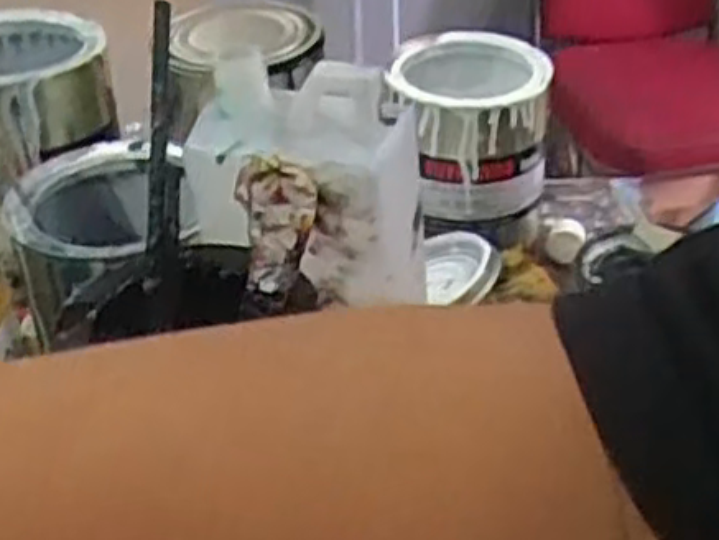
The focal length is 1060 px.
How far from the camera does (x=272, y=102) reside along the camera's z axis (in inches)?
18.73

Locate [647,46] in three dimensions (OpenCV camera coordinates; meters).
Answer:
(0.524, -0.407, 1.884)

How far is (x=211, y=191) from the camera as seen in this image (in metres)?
0.48

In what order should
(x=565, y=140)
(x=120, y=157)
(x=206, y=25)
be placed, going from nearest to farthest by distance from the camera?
(x=120, y=157), (x=206, y=25), (x=565, y=140)

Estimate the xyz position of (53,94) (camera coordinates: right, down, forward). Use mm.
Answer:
(-190, -110, 680)

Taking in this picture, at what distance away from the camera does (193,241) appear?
50.4 cm

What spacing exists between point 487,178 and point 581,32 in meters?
1.29

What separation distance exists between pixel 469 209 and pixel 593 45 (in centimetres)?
131.1

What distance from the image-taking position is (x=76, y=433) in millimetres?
154

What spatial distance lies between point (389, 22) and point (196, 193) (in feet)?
4.75

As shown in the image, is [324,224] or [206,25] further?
[206,25]

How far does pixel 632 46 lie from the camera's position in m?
1.89

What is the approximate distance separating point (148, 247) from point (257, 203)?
6.8cm

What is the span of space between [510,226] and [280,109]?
10.71 inches

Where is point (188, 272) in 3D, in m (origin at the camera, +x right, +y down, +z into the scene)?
(-0.078, 0.001, 0.492)

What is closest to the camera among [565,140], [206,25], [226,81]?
[226,81]

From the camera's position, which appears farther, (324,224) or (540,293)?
(540,293)

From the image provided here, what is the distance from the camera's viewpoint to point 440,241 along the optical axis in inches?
26.96

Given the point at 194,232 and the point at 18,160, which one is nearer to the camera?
the point at 194,232

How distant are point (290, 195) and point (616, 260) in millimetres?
320

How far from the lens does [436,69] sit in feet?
2.41

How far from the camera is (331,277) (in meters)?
0.48

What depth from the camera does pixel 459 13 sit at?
5.663 feet
